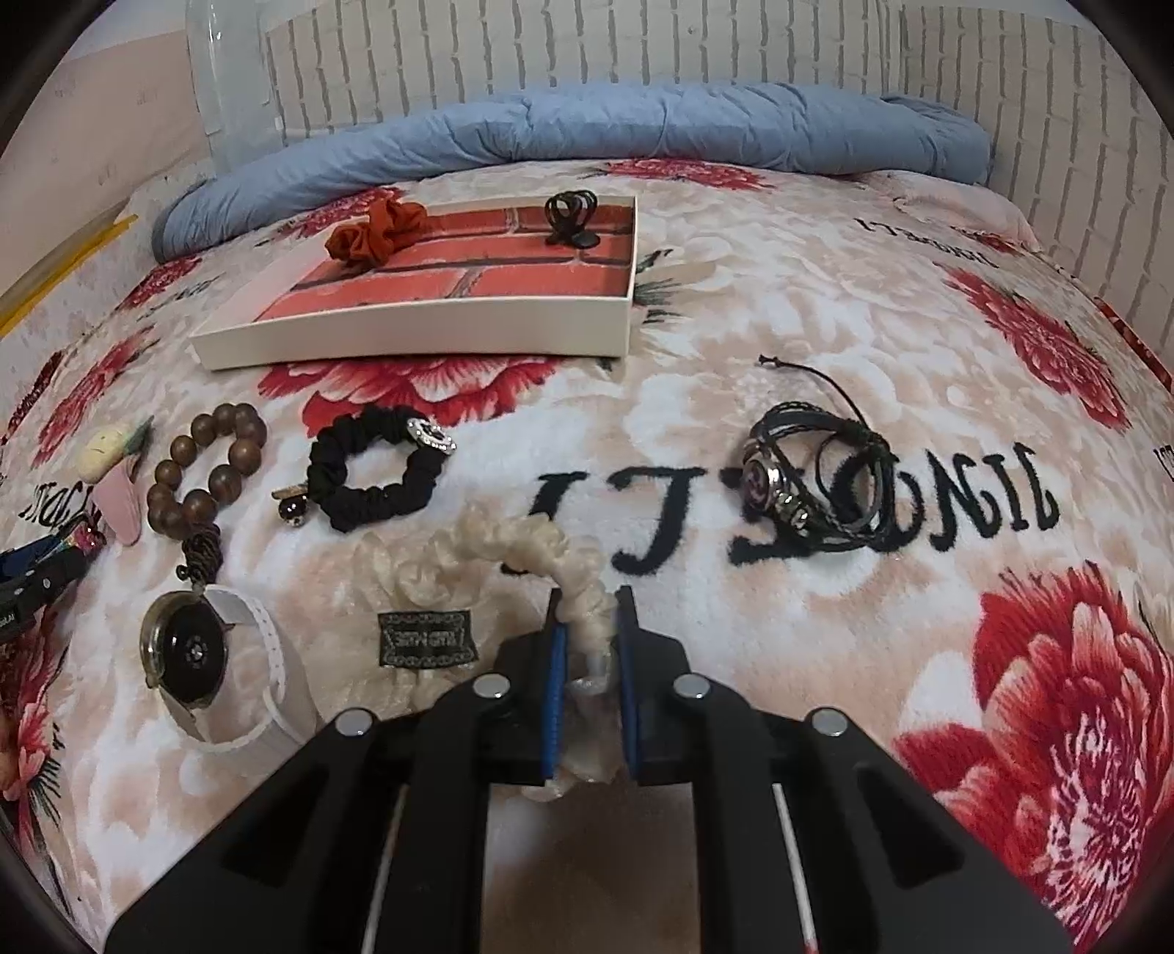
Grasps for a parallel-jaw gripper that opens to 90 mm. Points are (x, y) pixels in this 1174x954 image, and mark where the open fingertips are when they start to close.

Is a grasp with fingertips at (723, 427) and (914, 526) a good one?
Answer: Yes

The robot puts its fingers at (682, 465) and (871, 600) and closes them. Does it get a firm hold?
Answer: No

